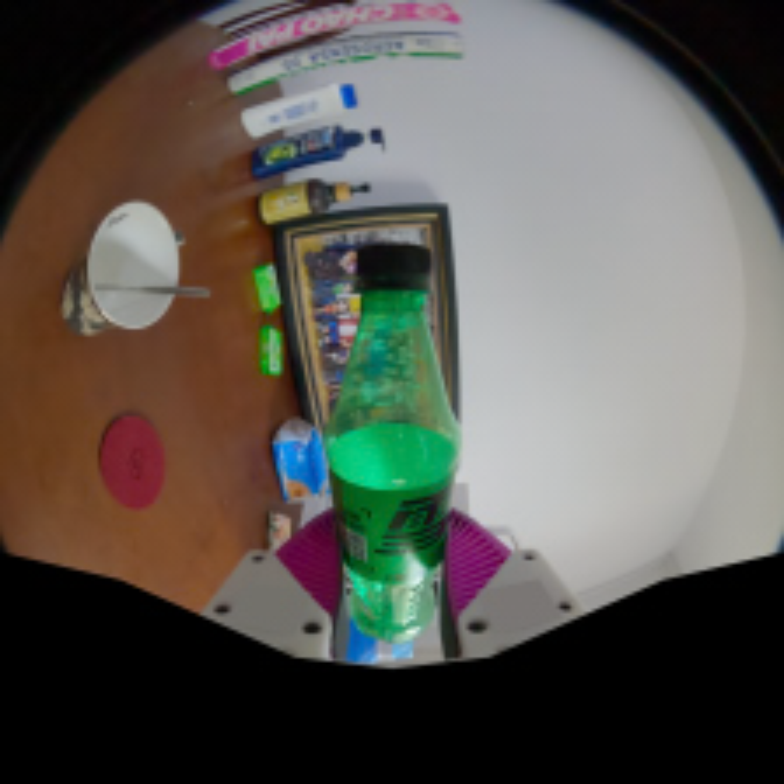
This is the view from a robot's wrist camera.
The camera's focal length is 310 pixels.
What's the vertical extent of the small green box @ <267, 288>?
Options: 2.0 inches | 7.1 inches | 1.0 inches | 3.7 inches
1.0 inches

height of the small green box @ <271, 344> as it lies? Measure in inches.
1.0 inches.

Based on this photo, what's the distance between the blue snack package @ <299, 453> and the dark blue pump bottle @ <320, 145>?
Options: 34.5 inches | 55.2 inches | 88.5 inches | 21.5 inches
21.5 inches

